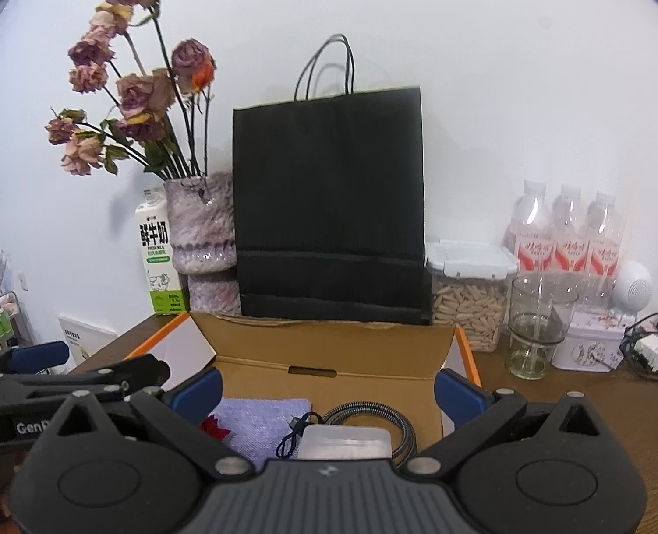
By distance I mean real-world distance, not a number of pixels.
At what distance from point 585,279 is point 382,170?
331mm

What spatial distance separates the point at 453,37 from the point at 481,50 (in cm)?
4.5

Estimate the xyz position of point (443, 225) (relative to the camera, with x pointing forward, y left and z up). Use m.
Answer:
(0.469, -0.173, 0.065)

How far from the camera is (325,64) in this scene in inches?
17.44

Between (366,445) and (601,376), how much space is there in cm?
35.3

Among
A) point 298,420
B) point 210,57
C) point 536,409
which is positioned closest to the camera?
point 536,409

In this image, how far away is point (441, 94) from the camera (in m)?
0.410

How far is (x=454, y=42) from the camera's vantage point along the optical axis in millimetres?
373

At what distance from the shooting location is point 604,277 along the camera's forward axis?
13.85 inches

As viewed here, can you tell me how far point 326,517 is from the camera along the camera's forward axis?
0.040 m

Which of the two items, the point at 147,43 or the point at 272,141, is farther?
the point at 147,43

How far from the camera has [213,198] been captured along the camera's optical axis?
449 millimetres

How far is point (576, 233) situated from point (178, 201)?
0.586 metres

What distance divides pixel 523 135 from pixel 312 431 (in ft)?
1.534

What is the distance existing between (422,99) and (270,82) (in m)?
0.245

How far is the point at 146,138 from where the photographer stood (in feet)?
1.197

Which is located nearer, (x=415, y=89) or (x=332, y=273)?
(x=415, y=89)

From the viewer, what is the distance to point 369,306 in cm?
41.6

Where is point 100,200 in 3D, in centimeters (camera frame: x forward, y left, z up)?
(68.0, 58.8, 18.4)

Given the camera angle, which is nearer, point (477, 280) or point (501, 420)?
point (501, 420)

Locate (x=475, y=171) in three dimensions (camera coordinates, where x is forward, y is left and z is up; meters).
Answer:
(0.430, -0.213, 0.143)

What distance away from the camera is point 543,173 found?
0.394 metres

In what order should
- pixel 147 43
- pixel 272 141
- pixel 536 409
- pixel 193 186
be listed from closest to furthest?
1. pixel 536 409
2. pixel 272 141
3. pixel 193 186
4. pixel 147 43
